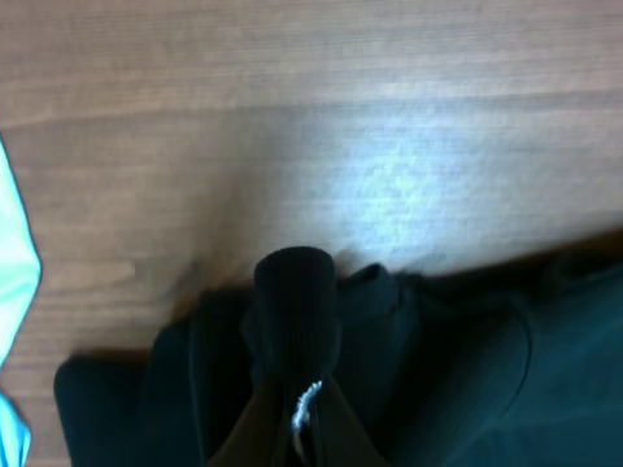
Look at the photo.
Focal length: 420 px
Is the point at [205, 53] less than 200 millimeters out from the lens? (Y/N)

N

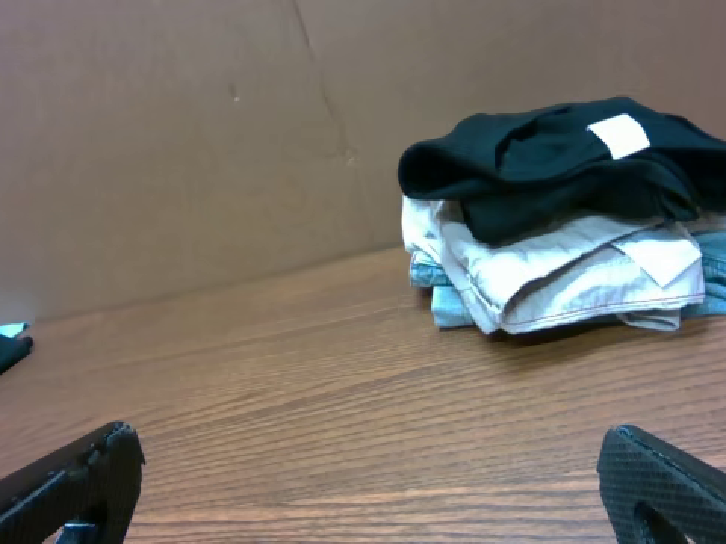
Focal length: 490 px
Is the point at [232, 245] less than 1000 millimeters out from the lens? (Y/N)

Y

